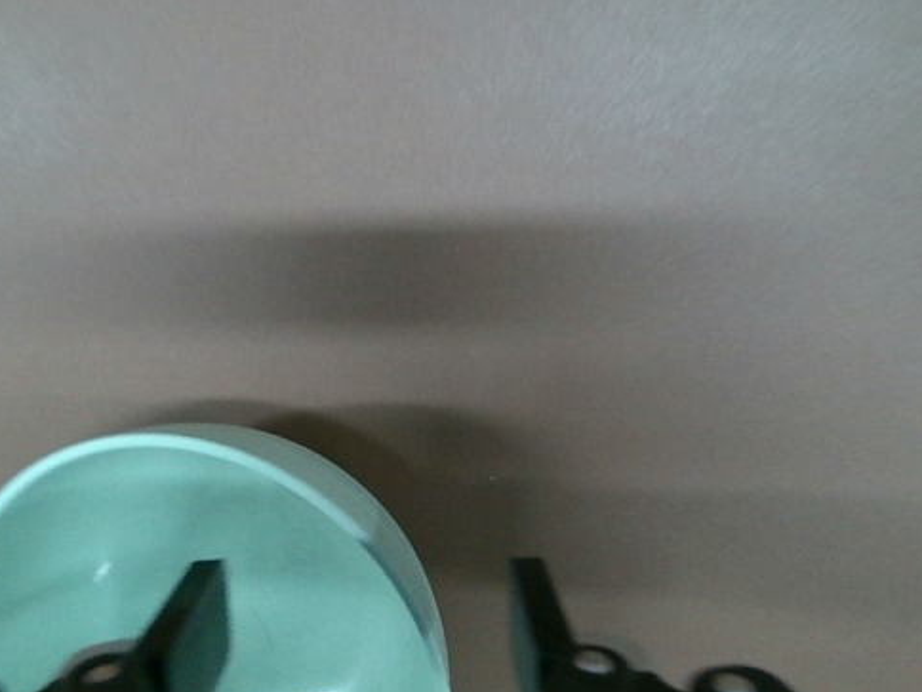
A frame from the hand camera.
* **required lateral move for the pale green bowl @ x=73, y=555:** left
